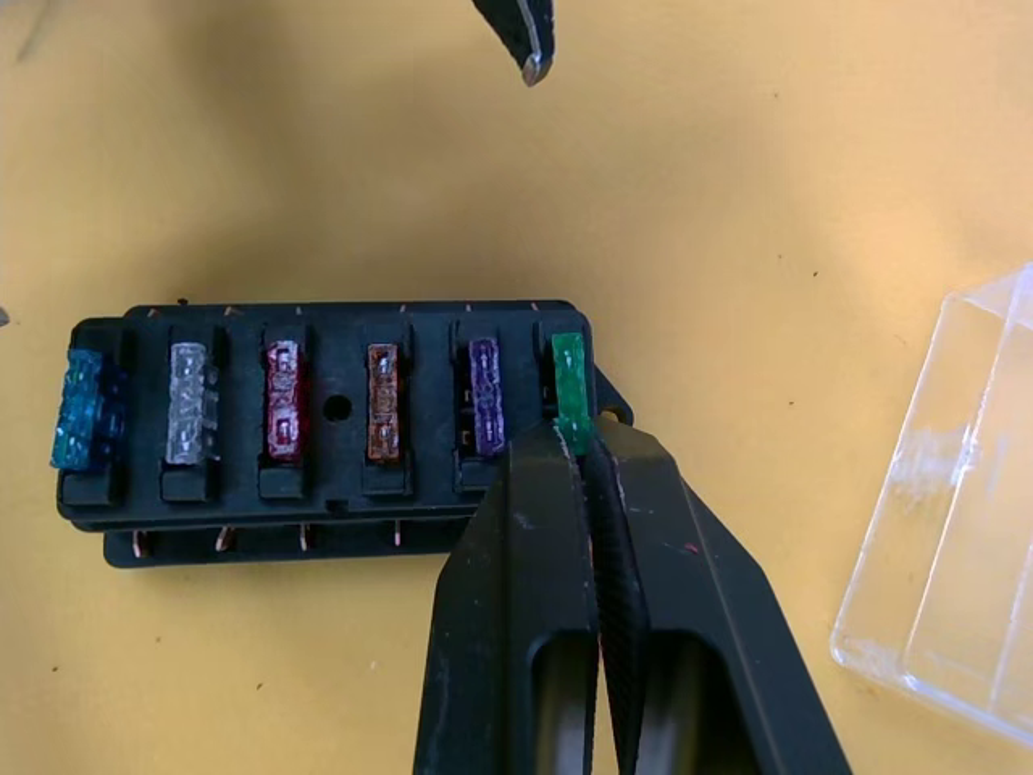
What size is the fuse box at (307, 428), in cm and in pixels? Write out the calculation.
Real size ≈ 9.9 cm
Edge pixels: (56, 440), (631, 413)
Size in pixels = sqrt((631 - 56)^2 + (440 - 413)^2) = 576 px
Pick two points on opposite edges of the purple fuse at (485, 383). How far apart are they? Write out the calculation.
Real size ≈ 2.0 cm
Edge pixels: (482, 340), (491, 455)
Size in pixels = sqrt((491 - 482)^2 + (455 - 340)^2) = 115 px
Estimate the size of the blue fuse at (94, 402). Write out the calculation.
Real size ≈ 1.8 cm
Edge pixels: (83, 470), (102, 355)
Size in pixels = sqrt((102 - 83)^2 + (470 - 355)^2) = 117 px
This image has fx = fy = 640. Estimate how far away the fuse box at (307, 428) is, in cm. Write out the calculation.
Depth = focal length * real size / size in pixels = 640 * 9.9 / 576 = 11.0 cm
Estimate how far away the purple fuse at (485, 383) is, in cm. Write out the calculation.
Depth = focal length * real size / size in pixels = 640 * 2.0 / 115 = 11.1 cm
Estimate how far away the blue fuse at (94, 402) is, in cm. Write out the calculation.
Depth = focal length * real size / size in pixels = 640 * 1.8 / 117 = 9.8 cm
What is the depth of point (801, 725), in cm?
5.3
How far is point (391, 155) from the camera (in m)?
0.146
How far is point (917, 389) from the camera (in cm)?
14.2
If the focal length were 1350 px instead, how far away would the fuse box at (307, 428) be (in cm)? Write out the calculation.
Depth = focal length * real size / size in pixels = 1350 * 9.9 / 576 = 23.2 cm
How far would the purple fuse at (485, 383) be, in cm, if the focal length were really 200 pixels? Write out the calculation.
Depth = focal length * real size / size in pixels = 200 * 2.0 / 115 = 3.5 cm
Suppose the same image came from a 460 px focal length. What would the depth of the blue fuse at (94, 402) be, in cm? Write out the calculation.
Depth = focal length * real size / size in pixels = 460 * 1.8 / 117 = 7.1 cm
